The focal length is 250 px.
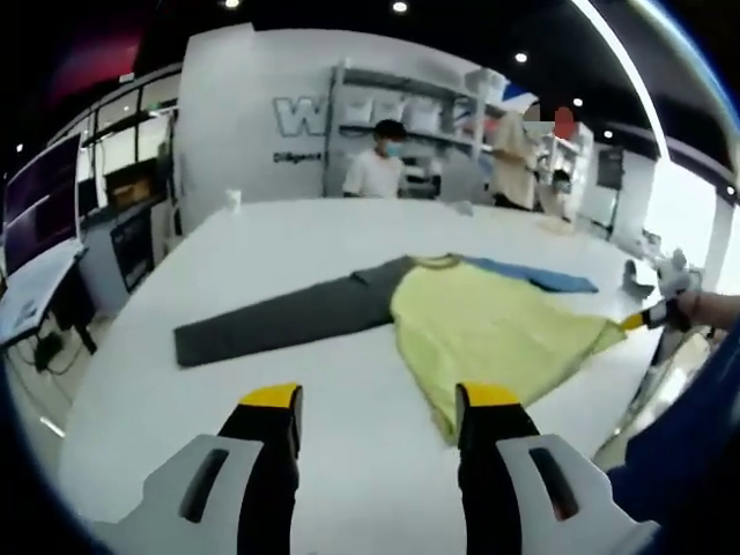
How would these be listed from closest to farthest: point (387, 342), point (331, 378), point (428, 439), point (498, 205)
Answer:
point (428, 439) → point (331, 378) → point (387, 342) → point (498, 205)

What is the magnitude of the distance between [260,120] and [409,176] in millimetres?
1750

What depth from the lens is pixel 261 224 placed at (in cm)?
69.9

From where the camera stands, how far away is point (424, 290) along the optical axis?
1.400 ft

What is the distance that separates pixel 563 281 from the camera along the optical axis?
51.3 cm

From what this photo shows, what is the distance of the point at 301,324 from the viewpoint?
12.83 inches

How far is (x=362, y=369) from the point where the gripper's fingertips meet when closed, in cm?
15.5

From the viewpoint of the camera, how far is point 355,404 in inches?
8.93

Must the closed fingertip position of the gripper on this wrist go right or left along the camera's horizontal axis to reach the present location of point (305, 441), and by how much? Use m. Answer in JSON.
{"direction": "left", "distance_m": 0.061}

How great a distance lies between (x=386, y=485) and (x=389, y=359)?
15.4 centimetres

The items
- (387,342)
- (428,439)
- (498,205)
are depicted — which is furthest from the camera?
(498,205)

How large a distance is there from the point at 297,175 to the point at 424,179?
1393 millimetres

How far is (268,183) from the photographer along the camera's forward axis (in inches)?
93.81

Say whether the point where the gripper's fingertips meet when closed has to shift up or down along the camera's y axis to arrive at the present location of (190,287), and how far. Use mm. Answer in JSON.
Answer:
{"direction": "up", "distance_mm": 33}

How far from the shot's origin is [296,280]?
0.430m

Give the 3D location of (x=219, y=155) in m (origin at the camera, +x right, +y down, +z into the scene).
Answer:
(-1.632, -1.280, 1.955)

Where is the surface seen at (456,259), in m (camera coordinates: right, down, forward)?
(0.188, -0.044, 0.556)

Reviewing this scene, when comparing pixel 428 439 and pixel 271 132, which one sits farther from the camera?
pixel 271 132

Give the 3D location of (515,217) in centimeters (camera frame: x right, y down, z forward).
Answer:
(76.5, -33.2, 117.2)

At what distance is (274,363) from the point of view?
0.260m

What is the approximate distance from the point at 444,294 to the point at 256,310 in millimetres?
312

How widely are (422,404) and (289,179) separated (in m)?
2.729

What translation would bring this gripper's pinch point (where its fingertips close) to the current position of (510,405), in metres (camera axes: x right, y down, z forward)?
(0.057, 0.001, -0.045)

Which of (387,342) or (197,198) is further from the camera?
(197,198)

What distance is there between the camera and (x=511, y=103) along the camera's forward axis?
8.241ft

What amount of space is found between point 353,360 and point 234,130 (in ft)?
8.923

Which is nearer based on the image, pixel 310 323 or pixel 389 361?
pixel 389 361
